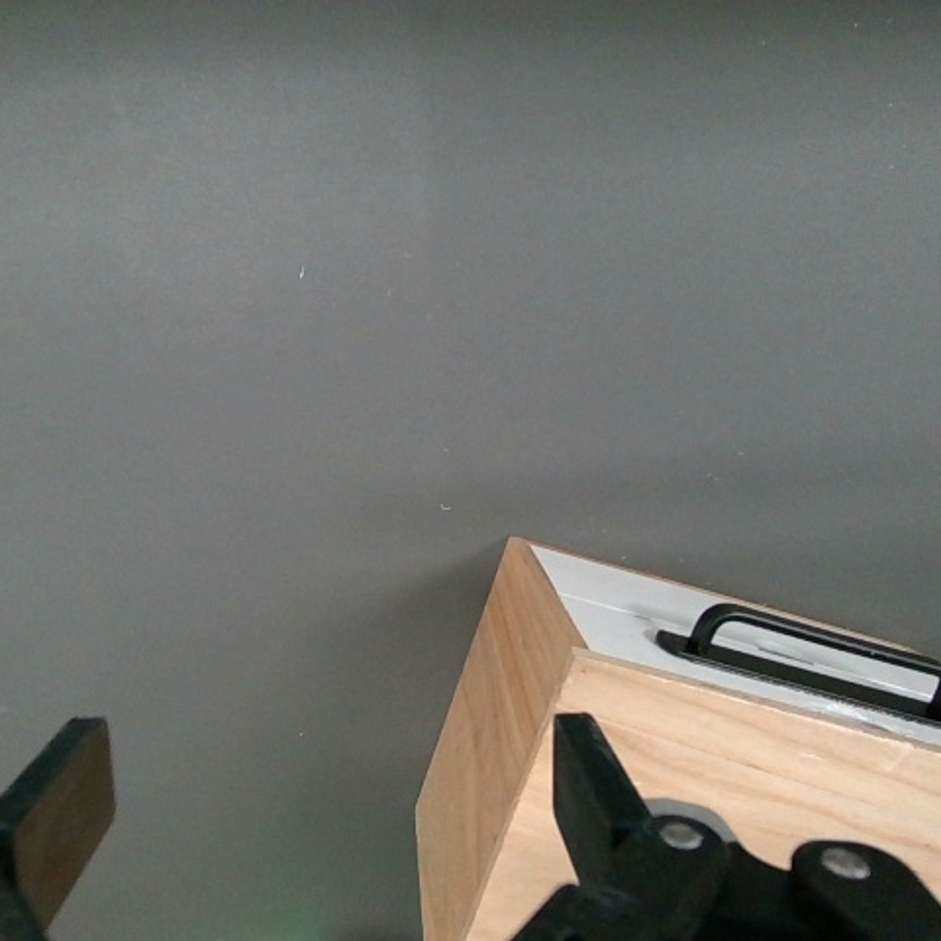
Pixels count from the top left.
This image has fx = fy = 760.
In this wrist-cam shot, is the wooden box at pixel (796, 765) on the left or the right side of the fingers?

right

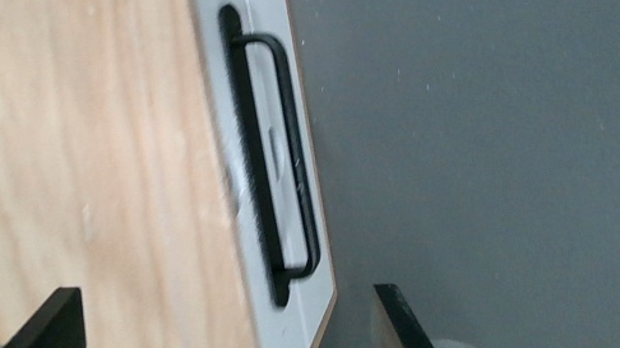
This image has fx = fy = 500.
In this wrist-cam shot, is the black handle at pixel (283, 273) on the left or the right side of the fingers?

right

